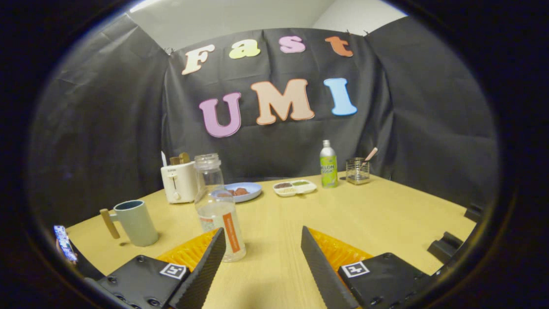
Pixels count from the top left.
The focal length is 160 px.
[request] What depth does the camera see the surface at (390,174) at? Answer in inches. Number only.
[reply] 31.3
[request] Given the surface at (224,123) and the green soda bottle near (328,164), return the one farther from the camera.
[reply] surface at (224,123)
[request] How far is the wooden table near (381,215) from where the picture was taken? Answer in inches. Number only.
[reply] 11.5
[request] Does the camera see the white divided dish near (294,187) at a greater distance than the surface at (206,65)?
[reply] no
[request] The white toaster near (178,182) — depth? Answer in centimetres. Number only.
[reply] 51.5
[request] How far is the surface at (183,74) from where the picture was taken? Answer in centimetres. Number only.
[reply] 100.3
